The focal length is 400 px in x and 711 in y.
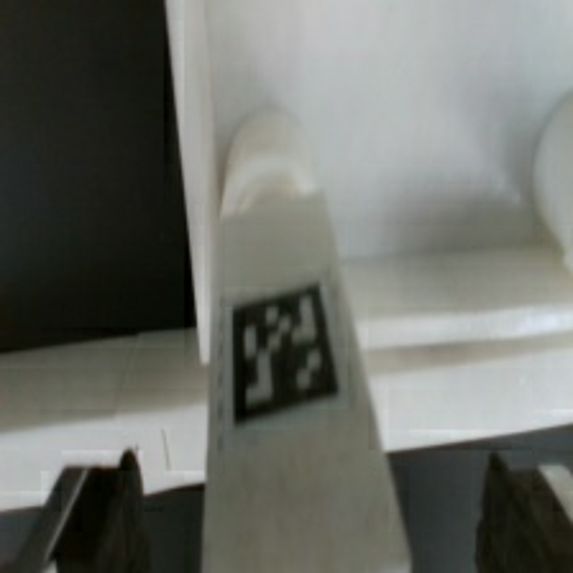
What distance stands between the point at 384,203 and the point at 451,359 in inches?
1.57

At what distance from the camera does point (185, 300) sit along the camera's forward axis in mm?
162

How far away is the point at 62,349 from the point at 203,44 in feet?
0.30

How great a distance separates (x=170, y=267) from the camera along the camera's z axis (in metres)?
0.16

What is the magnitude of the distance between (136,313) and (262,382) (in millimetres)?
100

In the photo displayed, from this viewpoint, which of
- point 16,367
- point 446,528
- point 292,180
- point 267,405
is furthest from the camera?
point 446,528

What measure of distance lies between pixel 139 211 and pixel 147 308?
2.4 centimetres

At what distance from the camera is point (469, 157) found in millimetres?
151

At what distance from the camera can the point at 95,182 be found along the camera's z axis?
5.81 inches

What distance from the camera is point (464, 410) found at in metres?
0.15

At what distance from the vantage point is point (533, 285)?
147mm

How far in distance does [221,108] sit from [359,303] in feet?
0.21

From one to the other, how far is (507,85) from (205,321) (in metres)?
0.12

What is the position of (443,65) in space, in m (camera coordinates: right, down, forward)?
(0.053, -0.042, 0.141)

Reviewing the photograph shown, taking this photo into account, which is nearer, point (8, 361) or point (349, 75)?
point (349, 75)

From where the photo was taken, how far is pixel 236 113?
14.2 centimetres

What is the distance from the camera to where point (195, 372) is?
0.15m

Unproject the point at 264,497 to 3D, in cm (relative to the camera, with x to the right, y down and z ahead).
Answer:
(-0.4, 2.0, 6.7)

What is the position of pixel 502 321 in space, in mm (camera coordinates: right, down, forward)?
(73, 8, 140)

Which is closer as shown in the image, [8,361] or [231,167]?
[231,167]

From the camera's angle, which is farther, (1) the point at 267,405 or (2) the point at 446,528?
(2) the point at 446,528

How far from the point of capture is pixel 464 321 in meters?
0.14

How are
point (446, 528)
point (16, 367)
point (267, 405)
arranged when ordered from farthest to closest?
point (446, 528) → point (16, 367) → point (267, 405)
